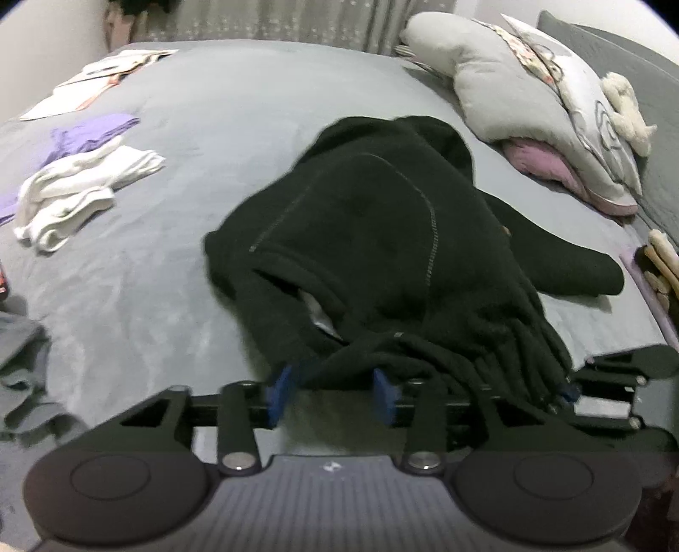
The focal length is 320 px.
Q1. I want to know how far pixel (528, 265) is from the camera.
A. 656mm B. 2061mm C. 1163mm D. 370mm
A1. D

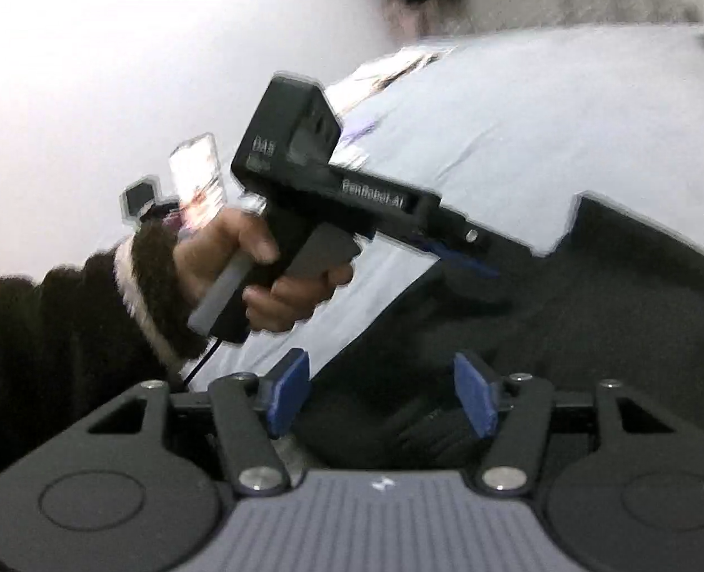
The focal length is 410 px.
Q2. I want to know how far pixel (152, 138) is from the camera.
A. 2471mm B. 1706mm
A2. B

